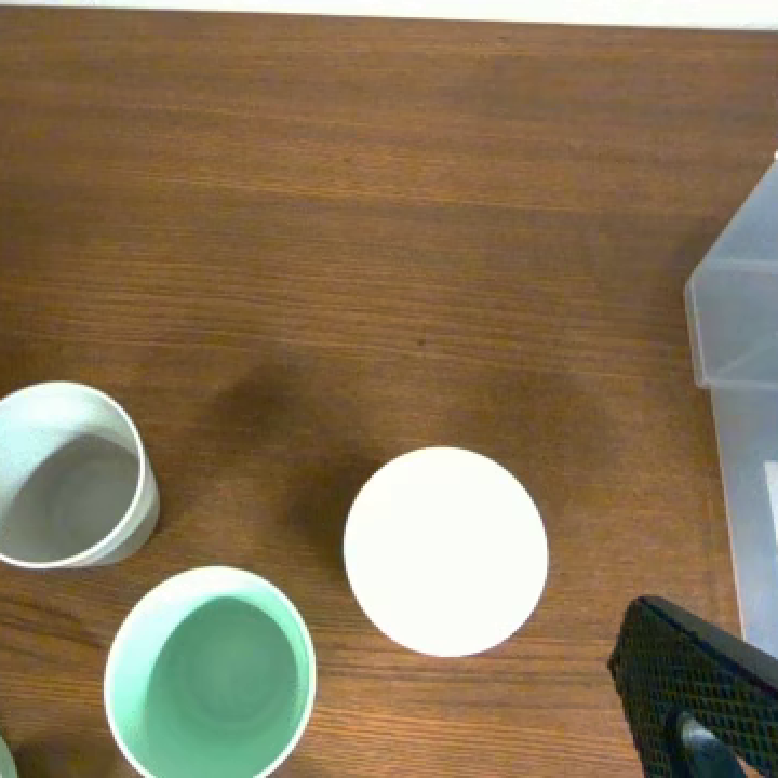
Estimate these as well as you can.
**What move in the plane at right angles to the fingers makes the tool tip face the mint green cup located at 212,658 head-on (metres)? Number only. Positive means right and up.**
(-0.036, -0.187)

**Is the white cup located at 55,472 right of the gripper or left of it?**
left

**What's the depth to the mint green cup located at 212,658 (metres)? Number only.**
0.332

